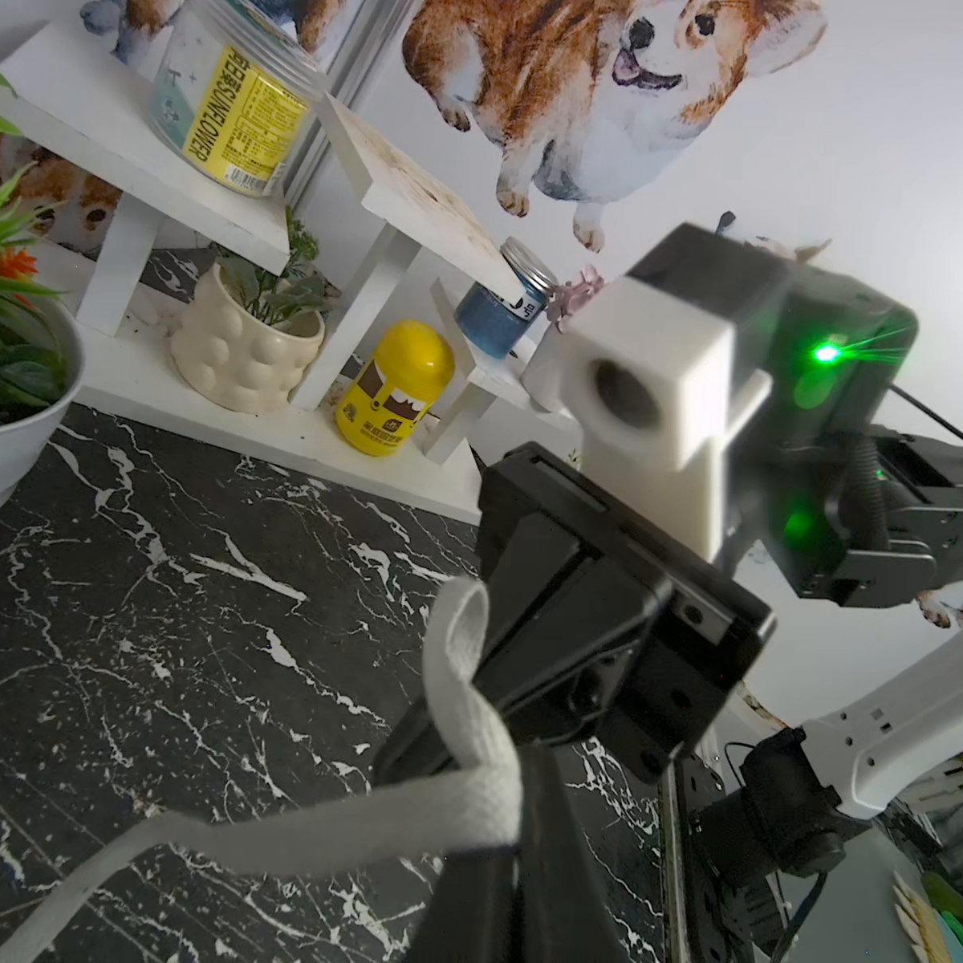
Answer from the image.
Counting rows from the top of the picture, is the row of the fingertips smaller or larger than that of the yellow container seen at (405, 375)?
Larger.
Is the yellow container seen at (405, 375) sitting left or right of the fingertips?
Left.
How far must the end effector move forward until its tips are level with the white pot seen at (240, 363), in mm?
346 mm.
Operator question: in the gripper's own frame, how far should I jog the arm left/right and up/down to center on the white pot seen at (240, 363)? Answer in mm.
Left 217 mm, then down 31 mm.
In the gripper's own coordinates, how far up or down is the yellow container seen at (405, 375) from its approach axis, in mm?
Down 61 mm.
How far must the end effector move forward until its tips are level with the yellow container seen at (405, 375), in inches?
16.1 in.
